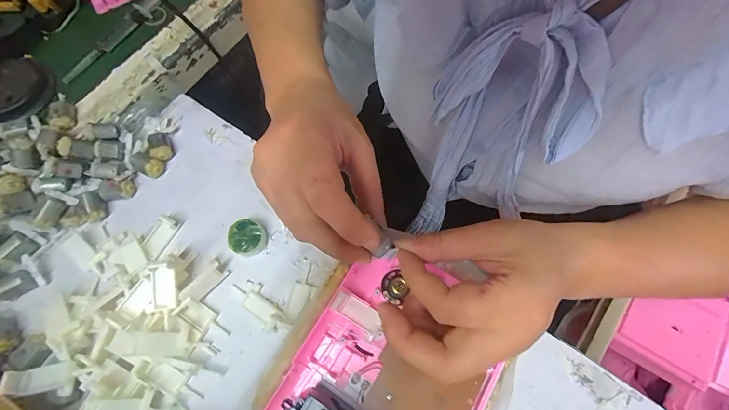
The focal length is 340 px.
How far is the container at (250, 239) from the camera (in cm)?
31.7
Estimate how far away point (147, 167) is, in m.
0.333
